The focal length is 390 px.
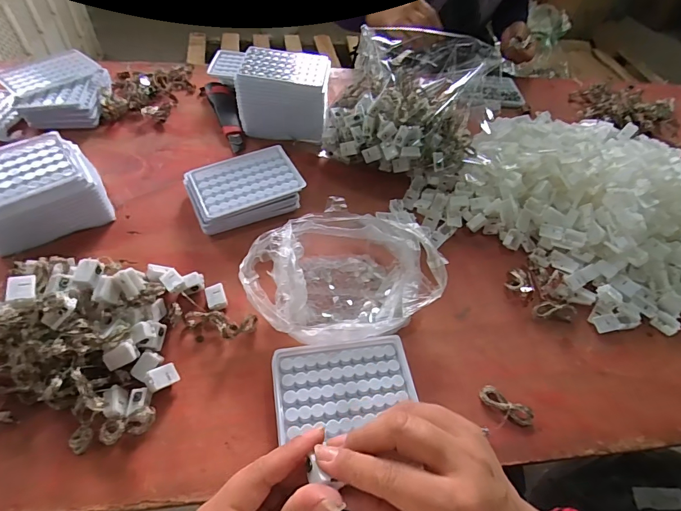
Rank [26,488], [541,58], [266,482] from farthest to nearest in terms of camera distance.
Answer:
[541,58] → [26,488] → [266,482]

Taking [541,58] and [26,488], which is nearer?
[26,488]

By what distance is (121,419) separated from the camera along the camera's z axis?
33.8 centimetres

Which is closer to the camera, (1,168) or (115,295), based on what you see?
(115,295)

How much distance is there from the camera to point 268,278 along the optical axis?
0.421 m

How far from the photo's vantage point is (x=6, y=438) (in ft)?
1.105

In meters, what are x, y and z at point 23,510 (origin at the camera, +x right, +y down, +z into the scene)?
(-0.250, 0.201, 0.307)

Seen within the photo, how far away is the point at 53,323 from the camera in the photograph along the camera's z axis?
1.110 feet

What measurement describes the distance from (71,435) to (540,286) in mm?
521

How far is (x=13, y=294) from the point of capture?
0.332m

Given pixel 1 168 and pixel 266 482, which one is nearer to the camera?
pixel 266 482

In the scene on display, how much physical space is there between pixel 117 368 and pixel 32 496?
11.0 centimetres

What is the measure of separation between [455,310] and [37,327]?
0.418 m

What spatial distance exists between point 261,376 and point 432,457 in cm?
21.7

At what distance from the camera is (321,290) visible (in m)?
0.459

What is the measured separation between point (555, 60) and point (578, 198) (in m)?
1.249

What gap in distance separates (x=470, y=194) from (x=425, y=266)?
0.584 ft

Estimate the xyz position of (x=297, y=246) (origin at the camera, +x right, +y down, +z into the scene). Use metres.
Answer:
(-0.048, -0.010, 0.431)

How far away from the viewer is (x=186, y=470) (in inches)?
13.20

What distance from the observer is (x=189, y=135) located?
60.9 cm

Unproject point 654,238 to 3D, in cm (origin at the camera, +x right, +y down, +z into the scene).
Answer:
(40.2, -2.1, 49.8)

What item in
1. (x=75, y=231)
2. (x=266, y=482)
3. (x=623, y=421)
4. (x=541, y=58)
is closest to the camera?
(x=266, y=482)

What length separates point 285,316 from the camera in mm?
384
